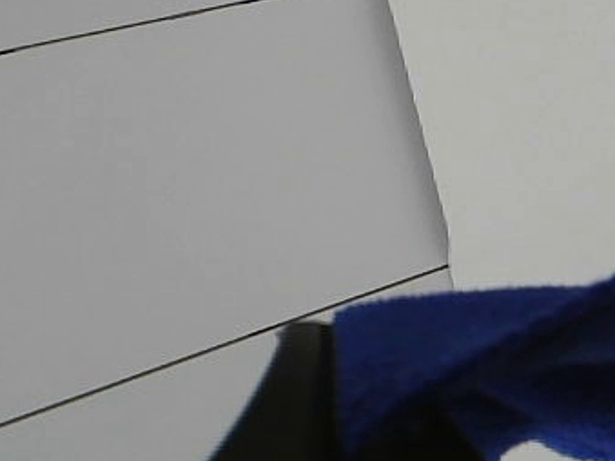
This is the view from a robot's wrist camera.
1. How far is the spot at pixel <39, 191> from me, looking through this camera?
1.012 m.
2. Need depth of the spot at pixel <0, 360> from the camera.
1.008 m.
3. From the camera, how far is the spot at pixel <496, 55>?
0.944 m.
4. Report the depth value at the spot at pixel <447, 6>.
1.007 m.
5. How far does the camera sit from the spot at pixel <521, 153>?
0.958 m.
